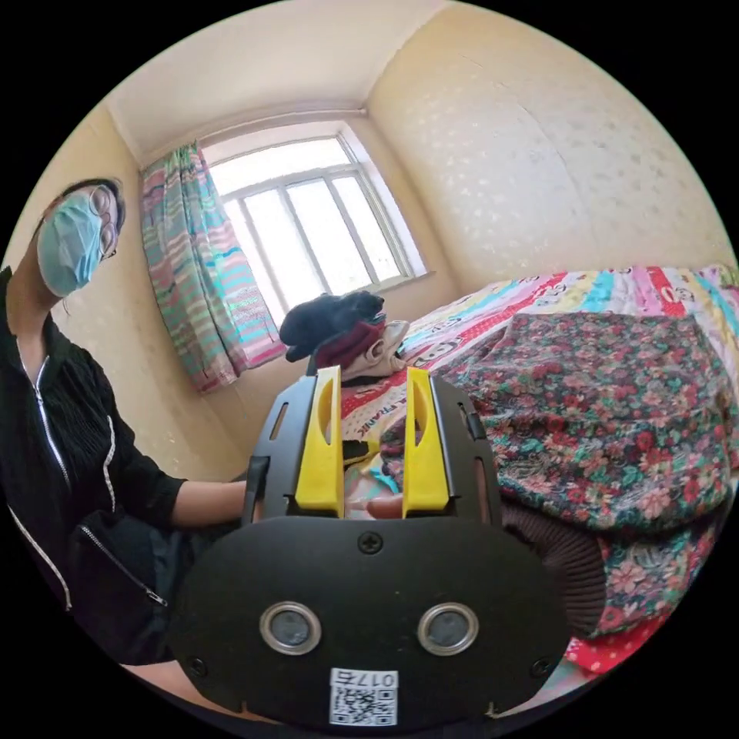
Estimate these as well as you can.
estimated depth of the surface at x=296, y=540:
4.4 cm
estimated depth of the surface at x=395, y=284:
175.3 cm
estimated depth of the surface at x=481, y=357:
46.5 cm
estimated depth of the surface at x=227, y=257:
113.6 cm
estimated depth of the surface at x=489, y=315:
84.8 cm
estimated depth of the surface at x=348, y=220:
170.7 cm
